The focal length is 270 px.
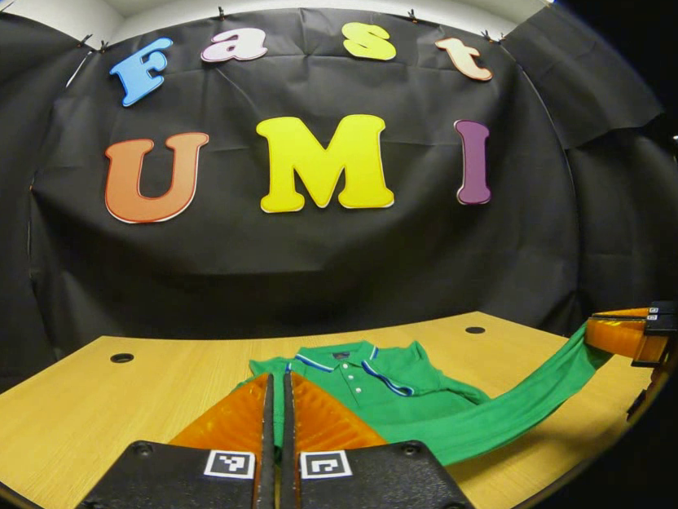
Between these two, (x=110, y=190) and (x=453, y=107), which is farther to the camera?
(x=453, y=107)

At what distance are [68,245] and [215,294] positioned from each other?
51.5cm

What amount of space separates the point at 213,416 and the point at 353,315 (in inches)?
22.94

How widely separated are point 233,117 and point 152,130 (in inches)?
9.40

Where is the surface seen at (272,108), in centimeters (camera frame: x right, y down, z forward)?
(-15.2, -44.9, 58.7)

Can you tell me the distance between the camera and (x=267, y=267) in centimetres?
57.8

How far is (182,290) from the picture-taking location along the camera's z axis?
53.9 centimetres

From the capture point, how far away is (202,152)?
0.551m

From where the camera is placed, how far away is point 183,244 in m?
0.532

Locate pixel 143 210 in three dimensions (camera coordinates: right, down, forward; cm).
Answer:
(-47.6, -13.6, 50.6)

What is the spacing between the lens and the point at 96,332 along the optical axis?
469mm

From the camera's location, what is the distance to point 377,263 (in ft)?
2.109

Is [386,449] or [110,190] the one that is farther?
[110,190]

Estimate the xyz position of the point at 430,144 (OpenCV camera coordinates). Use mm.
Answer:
(285, -362, 679)

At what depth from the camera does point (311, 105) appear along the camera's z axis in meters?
0.609

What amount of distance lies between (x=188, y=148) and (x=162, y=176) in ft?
0.349

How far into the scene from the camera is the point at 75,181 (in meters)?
0.438

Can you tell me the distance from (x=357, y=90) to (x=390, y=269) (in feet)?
1.945

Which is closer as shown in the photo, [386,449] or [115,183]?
[386,449]

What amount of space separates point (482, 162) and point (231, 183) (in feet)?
2.482

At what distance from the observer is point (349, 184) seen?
622mm
